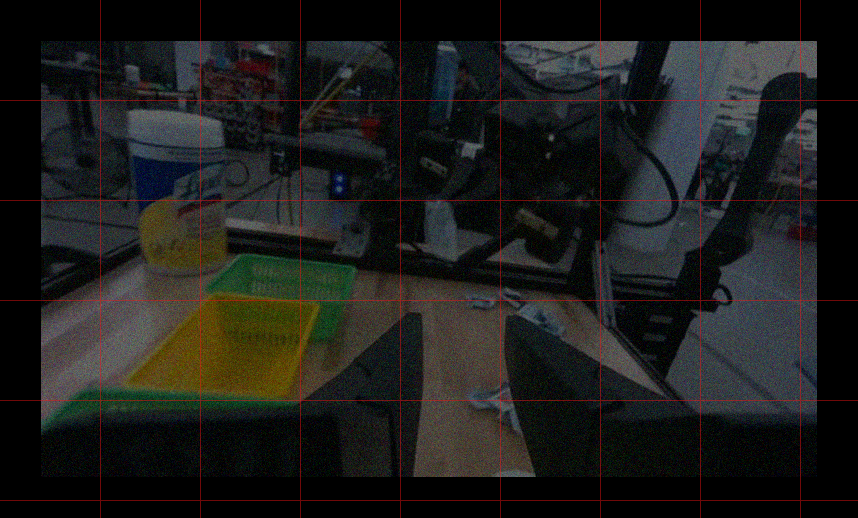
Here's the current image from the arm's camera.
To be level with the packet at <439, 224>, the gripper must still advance 23.2cm.
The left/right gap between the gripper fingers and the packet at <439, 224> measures 0.5cm to the left.
